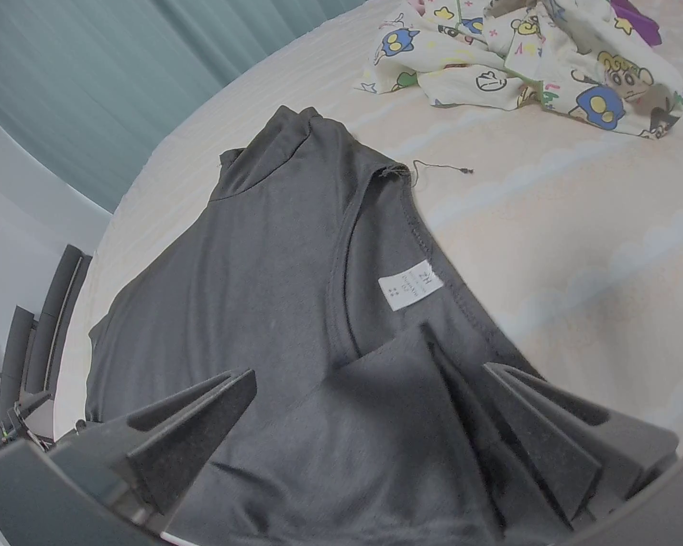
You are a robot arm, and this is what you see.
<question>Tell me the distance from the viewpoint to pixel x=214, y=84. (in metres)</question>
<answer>around 1.092 m</answer>
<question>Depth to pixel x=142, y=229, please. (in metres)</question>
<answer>around 0.470 m</answer>
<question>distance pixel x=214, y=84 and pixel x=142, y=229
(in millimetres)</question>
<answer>around 1180 mm</answer>
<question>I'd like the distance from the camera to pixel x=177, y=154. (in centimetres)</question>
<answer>around 63.0 cm</answer>
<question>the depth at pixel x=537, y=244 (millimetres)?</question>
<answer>around 110 mm</answer>
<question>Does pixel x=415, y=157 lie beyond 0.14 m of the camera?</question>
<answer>yes</answer>
